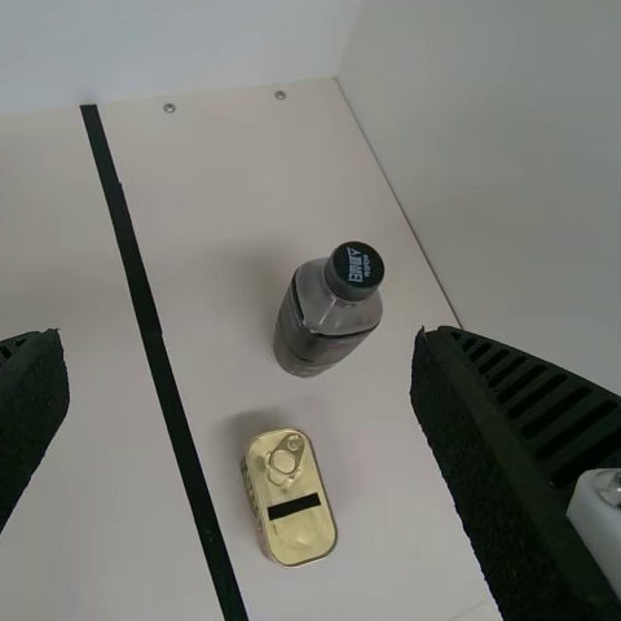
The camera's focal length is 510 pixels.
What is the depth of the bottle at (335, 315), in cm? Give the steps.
Physical span ≈ 7.2 cm
Edge pixels: (295, 275), (361, 341)
Span in pixels = √((361 - 295)² + (341 - 275)²) = 93 px
Depth = focal length × physical span / span in pixels = 510 × 7.2 / 93 = 39.5 cm
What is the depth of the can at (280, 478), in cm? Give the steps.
Physical span ≈ 10.1 cm
Edge pixels: (267, 432), (306, 563)
Span in pixels = √((306 - 267)² + (563 - 432)²) = 137 px
Depth = focal length × physical span / span in pixels = 510 × 10.1 / 137 = 37.6 cm
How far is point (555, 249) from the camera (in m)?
0.420
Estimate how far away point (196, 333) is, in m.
0.485
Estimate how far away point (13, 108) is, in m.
0.545
